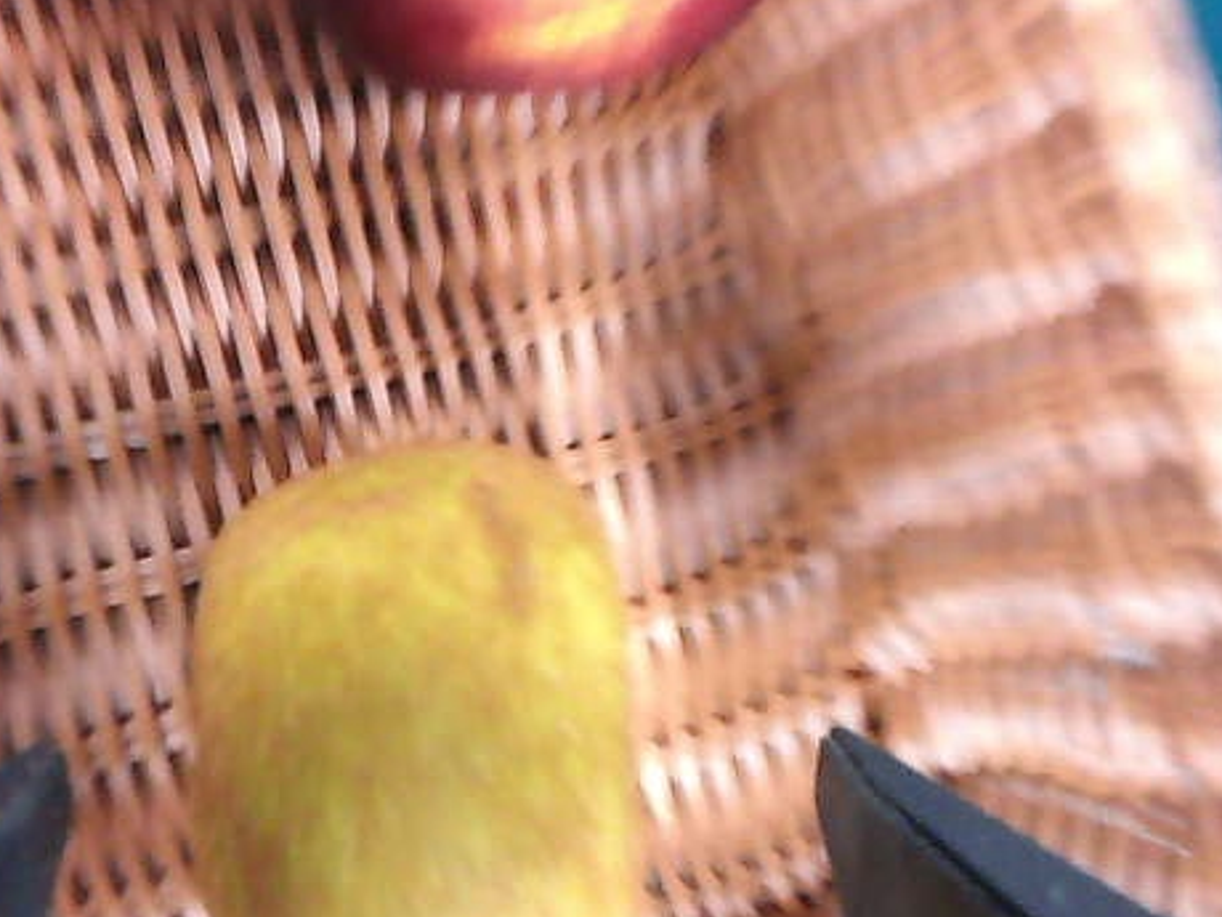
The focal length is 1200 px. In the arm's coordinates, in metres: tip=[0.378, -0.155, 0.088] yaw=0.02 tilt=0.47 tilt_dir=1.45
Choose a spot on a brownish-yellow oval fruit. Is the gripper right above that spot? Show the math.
Brownish-yellow oval fruit: pixel (415, 748)
Going straight down, the gripper lands at: (455, 766)
Error right in the picture ≈ -0.004 m
Error up in the picture ≈ 0.002 m
Picture right, in the arm's axes = (cos(yaw), sin(yaw)) = (cos(0.02), sin(0.02)) = (1.000, 0.020)
Picture up, in the arm's axes = (-sin(yaw), cos(yaw)) = (-0.020, 1.000)
Move = error right × picture right + error up × picture up = -0.004 × (1.000, 0.020) + 0.002 × (-0.020, 1.000) = (-0.004, 0.002) m
Goal = tip + move = (0.378, -0.155) + (-0.004, 0.002) = (0.374, -0.153) m
Length of the move = √((-0.004)² + 0.002²) = 0.004 m
Lined up (within 0.02 m)? 0.004 < 0.02, so yes
